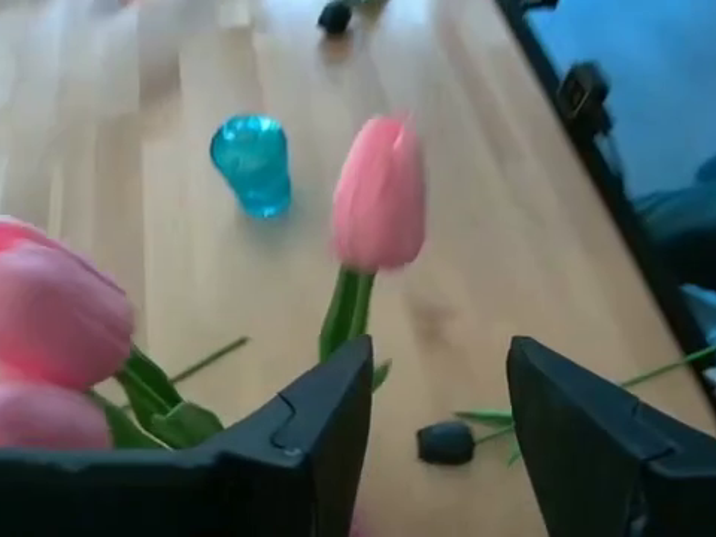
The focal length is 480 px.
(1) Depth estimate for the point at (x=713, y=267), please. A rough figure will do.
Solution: 18 in
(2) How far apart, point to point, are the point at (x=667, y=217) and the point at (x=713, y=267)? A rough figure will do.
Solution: 3 in
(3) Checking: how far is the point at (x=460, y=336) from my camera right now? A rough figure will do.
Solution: 17 in
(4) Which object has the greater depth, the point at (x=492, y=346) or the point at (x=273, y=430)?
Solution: The point at (x=492, y=346)
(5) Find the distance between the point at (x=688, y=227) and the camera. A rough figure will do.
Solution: 19 in
